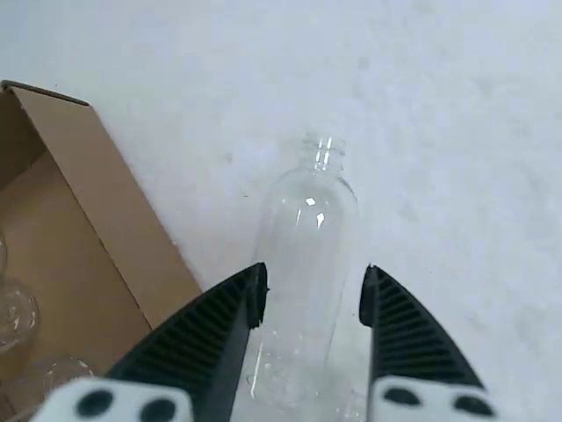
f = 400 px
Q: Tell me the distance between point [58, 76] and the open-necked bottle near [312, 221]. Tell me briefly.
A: The segment joining point [58, 76] and the open-necked bottle near [312, 221] has a length of 161mm.
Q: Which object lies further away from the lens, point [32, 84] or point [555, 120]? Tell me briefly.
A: Of point [32, 84] and point [555, 120], the more remote from the camera is point [32, 84].
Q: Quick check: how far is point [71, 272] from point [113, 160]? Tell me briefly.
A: The 3D distance between point [71, 272] and point [113, 160] comes to 76mm.
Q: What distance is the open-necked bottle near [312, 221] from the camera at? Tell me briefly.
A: The estimated depth of the open-necked bottle near [312, 221] from the camera is 192mm.
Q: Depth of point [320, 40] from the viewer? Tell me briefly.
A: From the lens, point [320, 40] is about 181mm away.
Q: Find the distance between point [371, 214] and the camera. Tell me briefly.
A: The range from the camera to point [371, 214] is 184mm.
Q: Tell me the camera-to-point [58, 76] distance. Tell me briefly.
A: The depth of point [58, 76] is 220mm.
